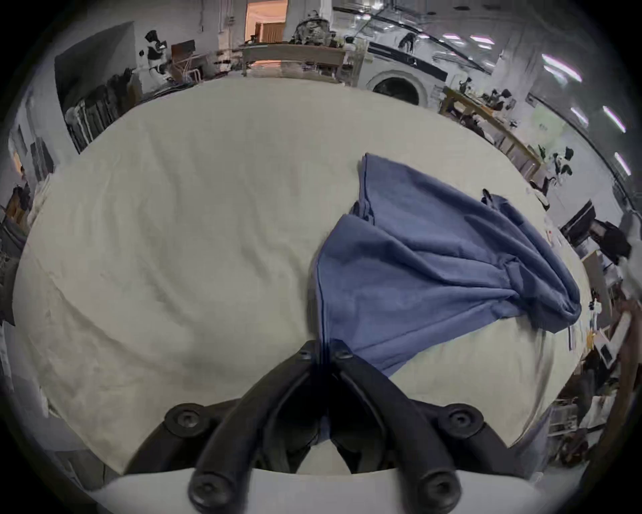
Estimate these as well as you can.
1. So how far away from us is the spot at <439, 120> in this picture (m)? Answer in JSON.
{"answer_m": 0.561}
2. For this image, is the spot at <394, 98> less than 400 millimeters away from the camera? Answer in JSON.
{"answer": false}
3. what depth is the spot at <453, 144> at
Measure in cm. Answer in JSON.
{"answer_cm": 42.1}
